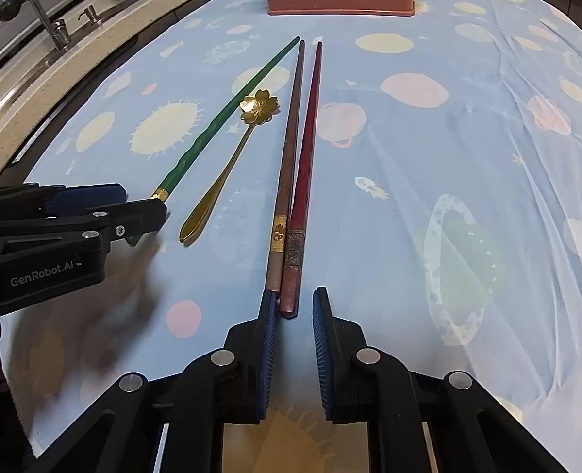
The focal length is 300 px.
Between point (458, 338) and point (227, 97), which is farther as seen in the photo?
point (227, 97)

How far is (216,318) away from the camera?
131 millimetres

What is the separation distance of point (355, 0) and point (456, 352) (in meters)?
0.350

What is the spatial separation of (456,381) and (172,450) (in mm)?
71

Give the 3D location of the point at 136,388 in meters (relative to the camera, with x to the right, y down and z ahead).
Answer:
(-0.040, 0.040, 0.064)

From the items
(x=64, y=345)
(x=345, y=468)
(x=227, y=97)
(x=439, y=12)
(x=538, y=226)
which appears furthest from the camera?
(x=439, y=12)

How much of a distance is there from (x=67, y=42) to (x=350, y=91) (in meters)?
0.889

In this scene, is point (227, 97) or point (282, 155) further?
point (227, 97)

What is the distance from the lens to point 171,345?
12.8 centimetres

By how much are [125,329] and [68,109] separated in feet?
1.278

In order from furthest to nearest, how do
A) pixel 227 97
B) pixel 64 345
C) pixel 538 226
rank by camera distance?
pixel 227 97 > pixel 64 345 > pixel 538 226

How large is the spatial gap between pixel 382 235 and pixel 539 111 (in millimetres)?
168

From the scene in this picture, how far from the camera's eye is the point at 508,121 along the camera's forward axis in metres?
0.151

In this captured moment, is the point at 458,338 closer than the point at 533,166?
Yes

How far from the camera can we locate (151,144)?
20.9cm

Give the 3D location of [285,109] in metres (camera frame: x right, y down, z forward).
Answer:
(-0.004, -0.086, 0.193)

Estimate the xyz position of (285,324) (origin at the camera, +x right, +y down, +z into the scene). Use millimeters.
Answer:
(-3, 37, 124)

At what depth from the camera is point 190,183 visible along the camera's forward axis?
0.581 ft

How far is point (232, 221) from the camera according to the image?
156 millimetres

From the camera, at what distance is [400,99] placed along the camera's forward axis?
178 mm

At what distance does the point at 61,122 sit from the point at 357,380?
0.481 m

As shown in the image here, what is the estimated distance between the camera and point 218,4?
0.383m

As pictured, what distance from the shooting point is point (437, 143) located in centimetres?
15.4
